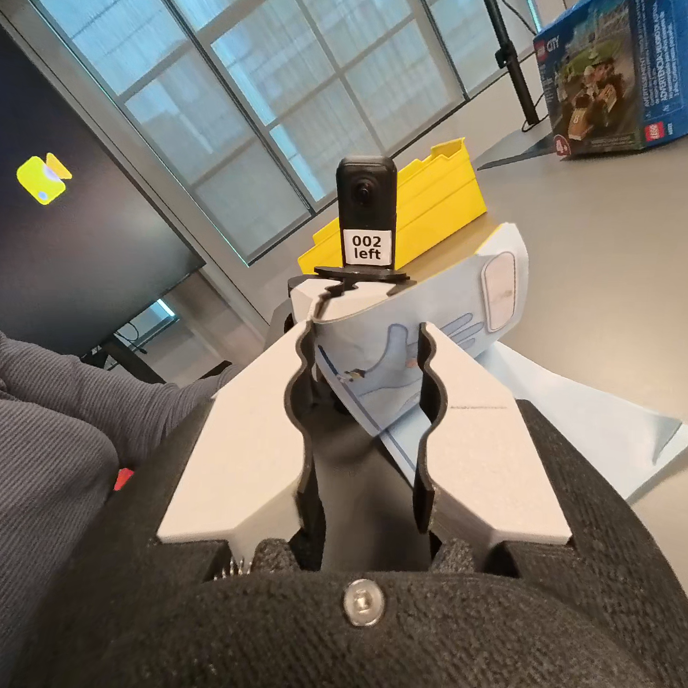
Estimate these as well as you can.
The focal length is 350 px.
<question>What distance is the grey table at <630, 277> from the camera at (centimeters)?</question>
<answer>21.9 centimeters</answer>
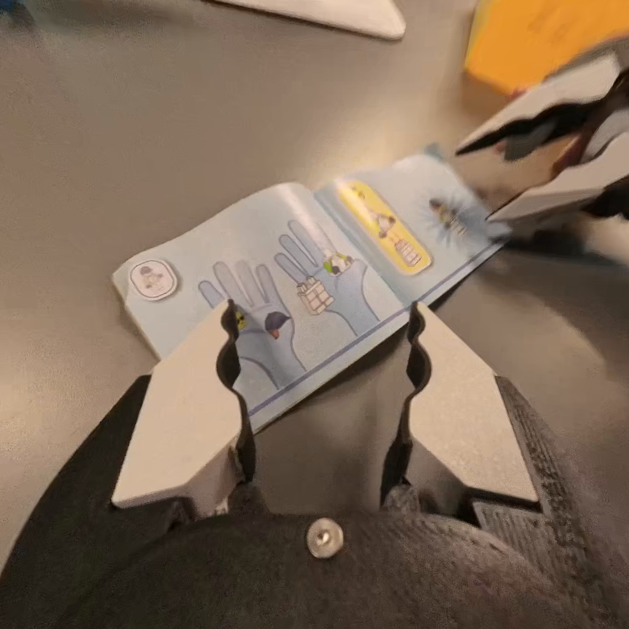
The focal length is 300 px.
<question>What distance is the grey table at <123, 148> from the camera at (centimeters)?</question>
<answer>19.0 centimeters</answer>
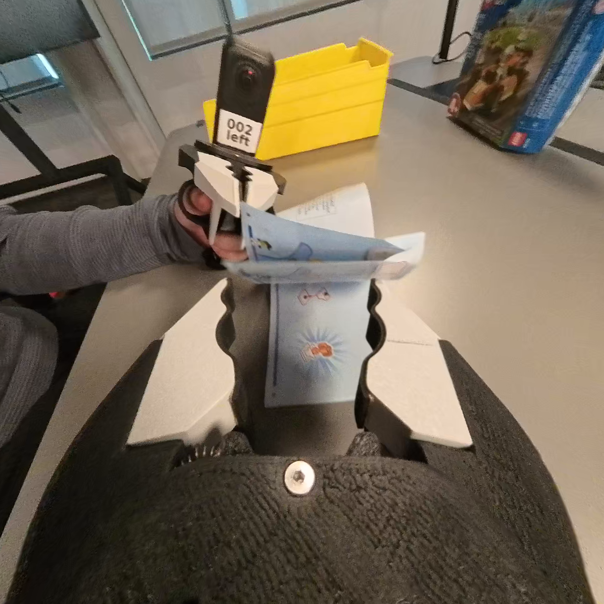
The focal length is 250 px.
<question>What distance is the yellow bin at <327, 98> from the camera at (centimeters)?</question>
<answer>38.5 centimeters</answer>
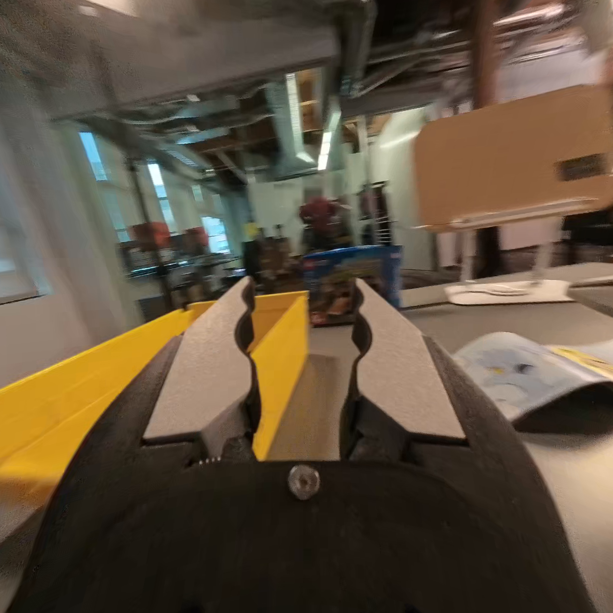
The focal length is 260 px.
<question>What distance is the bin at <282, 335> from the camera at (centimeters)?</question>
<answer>27.4 centimeters</answer>
